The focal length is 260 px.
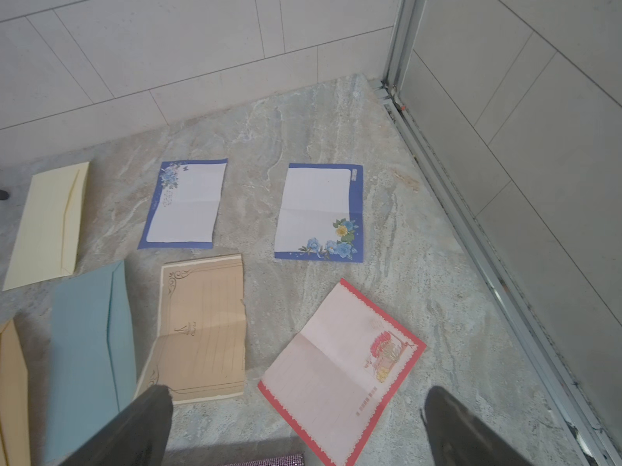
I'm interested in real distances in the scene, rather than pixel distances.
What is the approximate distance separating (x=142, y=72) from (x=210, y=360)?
441mm

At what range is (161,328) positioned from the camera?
342 mm

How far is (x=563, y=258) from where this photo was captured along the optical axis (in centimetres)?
31.8

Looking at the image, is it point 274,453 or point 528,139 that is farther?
point 528,139

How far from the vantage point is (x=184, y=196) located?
1.450 ft

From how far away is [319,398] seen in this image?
299 mm

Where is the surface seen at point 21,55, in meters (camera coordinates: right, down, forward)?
(-0.428, -0.245, 0.372)

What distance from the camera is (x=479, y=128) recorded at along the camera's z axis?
39.6 centimetres

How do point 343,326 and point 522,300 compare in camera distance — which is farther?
point 522,300

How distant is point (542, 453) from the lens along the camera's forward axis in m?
0.281

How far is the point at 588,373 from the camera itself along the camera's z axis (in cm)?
30.7

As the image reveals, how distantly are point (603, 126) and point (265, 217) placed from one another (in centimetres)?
37.6

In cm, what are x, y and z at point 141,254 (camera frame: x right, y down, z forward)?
(-26.8, 3.3, 39.4)

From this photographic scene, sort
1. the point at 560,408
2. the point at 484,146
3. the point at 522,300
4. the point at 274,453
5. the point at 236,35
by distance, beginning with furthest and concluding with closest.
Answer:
1. the point at 236,35
2. the point at 484,146
3. the point at 522,300
4. the point at 560,408
5. the point at 274,453

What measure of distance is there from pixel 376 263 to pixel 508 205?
0.621 feet

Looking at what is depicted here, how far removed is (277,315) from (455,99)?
1.326ft

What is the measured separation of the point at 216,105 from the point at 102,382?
46.6 centimetres

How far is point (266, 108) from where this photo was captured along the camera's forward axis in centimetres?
53.0

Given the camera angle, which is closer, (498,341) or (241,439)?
(241,439)

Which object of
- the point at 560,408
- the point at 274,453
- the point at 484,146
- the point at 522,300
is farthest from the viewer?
the point at 484,146

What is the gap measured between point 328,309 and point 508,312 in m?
0.239

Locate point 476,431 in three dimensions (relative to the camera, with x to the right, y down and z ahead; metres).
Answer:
(0.044, 0.049, 0.070)

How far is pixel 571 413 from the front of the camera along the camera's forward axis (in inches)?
12.17
